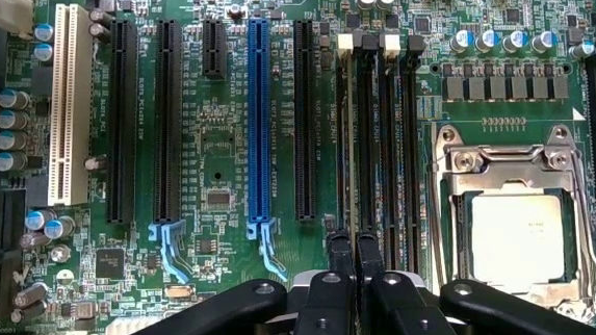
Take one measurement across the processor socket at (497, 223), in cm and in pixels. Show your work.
Physical span ≈ 7.6 cm
Edge pixels: (430, 223), (590, 223)
Apparent span = 590 − 430 = 160 px
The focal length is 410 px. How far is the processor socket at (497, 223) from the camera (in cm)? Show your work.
Distance = focal length × physical span ÷ apparent span = 410 × 7.6 ÷ 160 = 19.5 cm
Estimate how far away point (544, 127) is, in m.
0.196
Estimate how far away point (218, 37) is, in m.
0.185
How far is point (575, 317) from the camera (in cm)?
18.4
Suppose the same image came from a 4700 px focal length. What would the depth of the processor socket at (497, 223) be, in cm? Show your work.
Distance = focal length × physical span ÷ apparent span = 4700 × 7.6 ÷ 160 = 223.2 cm
